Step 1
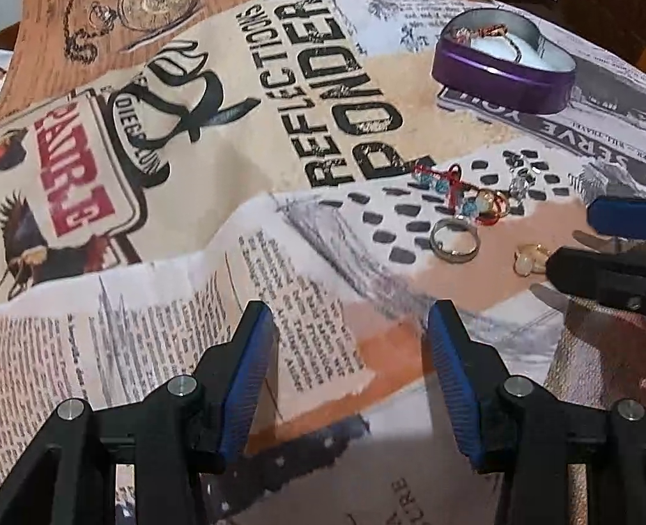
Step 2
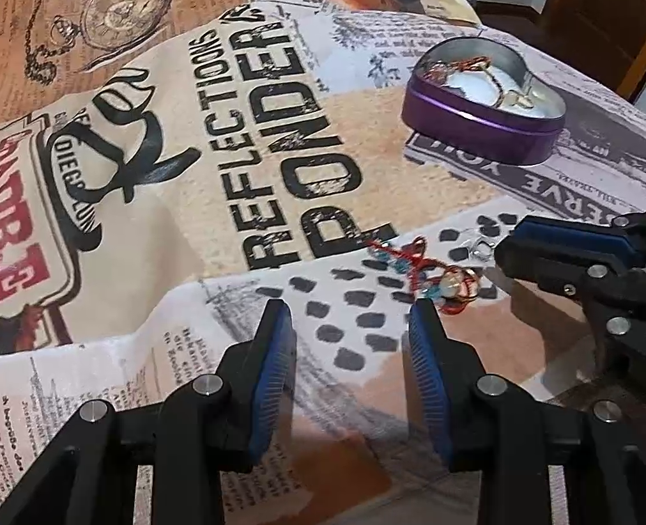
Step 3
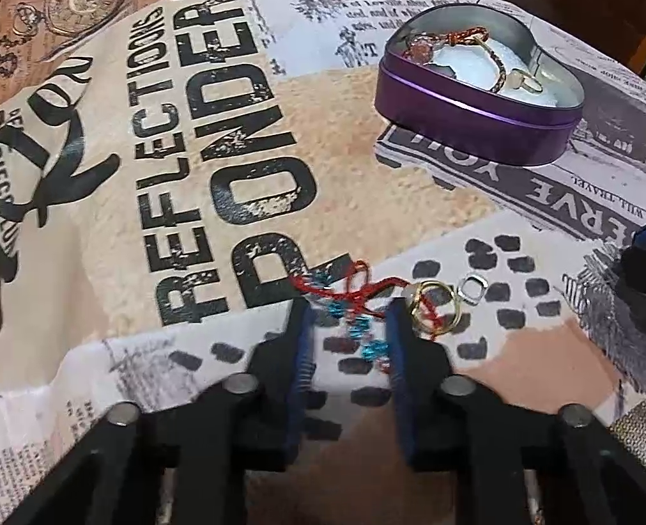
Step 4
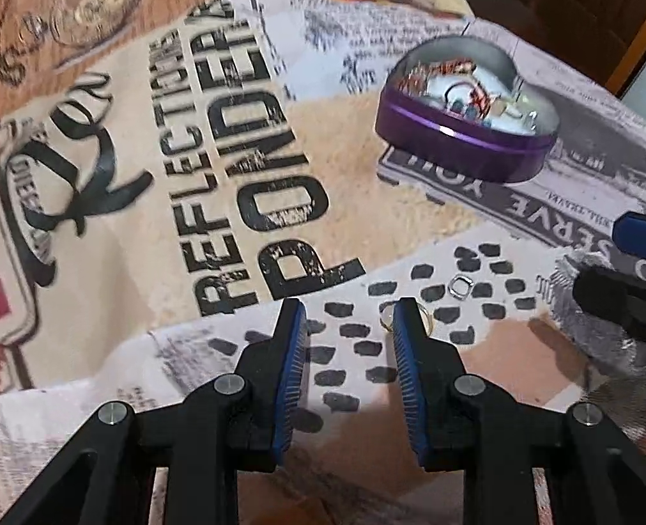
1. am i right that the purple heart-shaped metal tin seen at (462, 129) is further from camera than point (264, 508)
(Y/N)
Y
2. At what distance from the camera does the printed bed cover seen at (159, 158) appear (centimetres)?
18.2
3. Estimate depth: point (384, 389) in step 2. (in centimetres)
13.3
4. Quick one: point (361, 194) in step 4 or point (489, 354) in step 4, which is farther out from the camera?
point (361, 194) in step 4
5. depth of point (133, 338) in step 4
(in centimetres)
13.3
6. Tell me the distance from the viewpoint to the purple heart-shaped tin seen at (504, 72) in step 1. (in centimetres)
20.5
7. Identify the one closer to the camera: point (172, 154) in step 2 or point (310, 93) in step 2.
point (172, 154) in step 2
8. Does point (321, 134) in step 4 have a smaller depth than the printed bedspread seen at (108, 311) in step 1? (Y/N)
N
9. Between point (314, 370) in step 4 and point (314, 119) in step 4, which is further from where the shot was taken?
point (314, 119) in step 4
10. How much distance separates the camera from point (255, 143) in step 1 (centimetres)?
19.1
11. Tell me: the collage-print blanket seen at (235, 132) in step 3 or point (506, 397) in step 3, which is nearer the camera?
point (506, 397) in step 3
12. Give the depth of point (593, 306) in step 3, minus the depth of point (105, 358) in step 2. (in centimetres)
-2.2
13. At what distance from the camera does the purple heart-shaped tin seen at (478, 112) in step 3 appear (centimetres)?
14.5
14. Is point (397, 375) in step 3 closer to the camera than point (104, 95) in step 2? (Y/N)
Y
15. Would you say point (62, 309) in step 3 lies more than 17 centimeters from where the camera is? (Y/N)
N
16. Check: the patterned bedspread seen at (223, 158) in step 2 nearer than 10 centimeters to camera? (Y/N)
N
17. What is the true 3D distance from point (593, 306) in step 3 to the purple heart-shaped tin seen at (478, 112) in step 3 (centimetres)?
9.2
